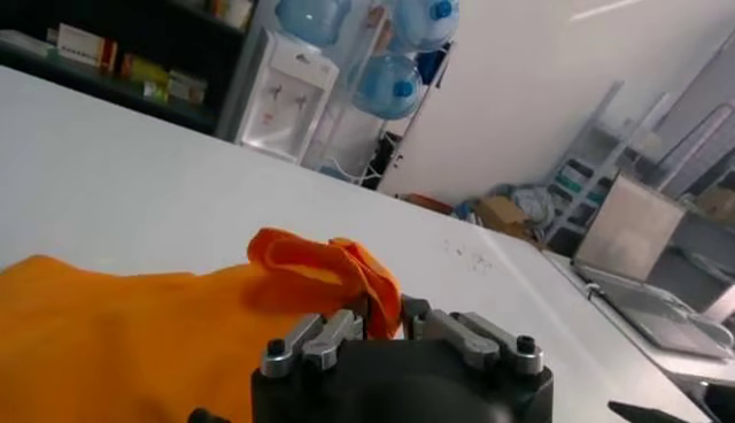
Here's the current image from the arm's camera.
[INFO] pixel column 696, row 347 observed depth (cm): 81.0
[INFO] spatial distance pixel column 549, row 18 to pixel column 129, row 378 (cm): 243.6
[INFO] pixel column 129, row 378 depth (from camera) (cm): 23.0
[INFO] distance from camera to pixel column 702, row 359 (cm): 80.7
